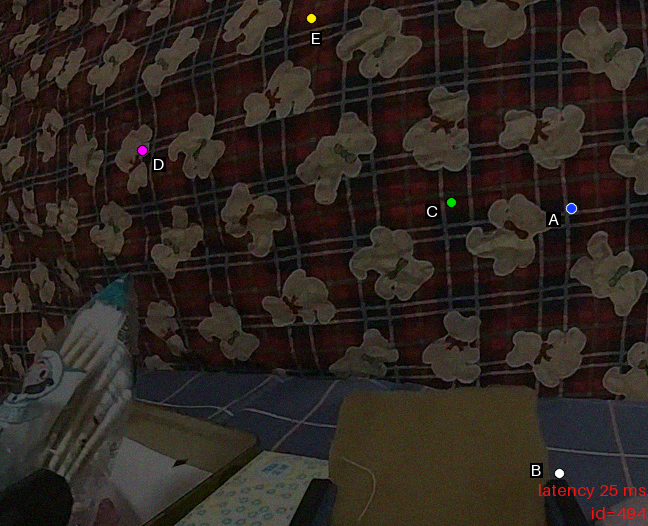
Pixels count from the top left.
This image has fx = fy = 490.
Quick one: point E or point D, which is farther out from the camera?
point D

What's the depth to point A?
378mm

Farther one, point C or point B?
point C

